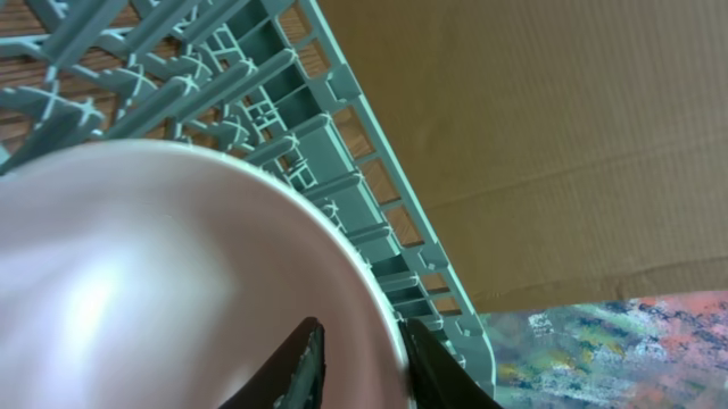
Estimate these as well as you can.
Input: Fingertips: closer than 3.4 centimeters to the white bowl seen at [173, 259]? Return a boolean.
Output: False
